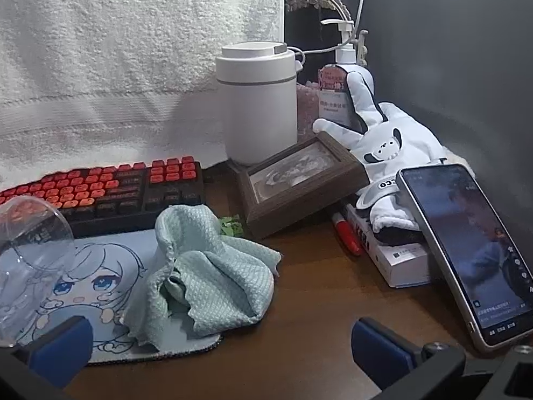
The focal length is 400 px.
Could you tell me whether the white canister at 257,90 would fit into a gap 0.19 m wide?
yes

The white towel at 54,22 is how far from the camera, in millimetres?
around 408 mm

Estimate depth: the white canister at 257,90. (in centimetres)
around 41.6 cm

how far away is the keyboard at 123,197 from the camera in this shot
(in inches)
around 16.1 in

